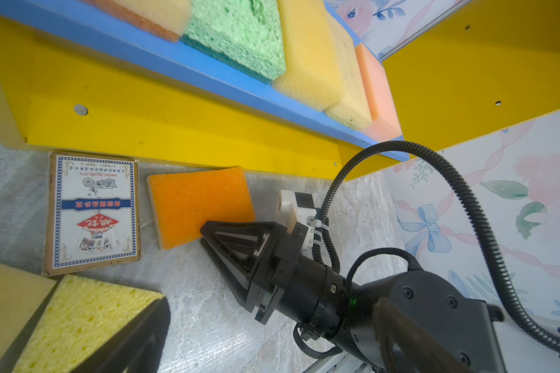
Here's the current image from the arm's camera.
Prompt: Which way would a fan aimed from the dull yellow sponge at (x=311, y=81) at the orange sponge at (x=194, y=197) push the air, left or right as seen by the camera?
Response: left

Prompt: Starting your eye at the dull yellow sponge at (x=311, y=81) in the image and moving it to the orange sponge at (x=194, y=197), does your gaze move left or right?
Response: left

